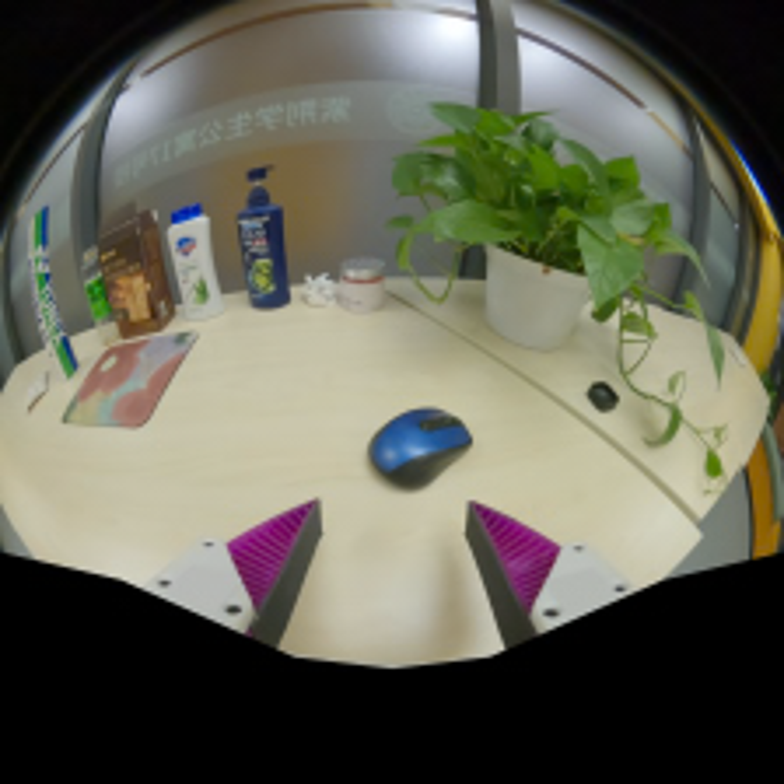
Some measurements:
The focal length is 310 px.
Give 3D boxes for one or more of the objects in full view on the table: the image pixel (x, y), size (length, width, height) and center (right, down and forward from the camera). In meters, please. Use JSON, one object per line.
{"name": "blue computer mouse", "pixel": [411, 449], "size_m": [0.083, 0.051, 0.038], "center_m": [0.024, 0.048, 0.251]}

